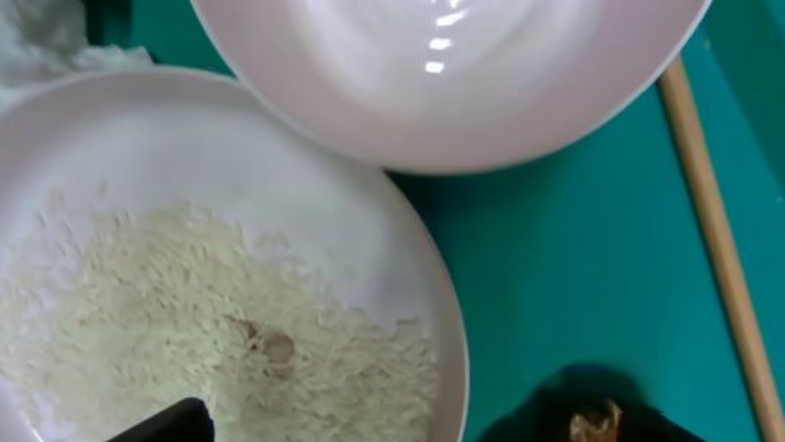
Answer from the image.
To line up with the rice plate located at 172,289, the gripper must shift left.
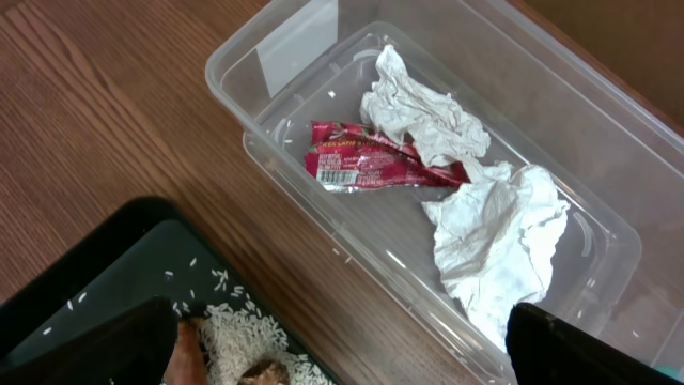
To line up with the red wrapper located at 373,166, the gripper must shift right.
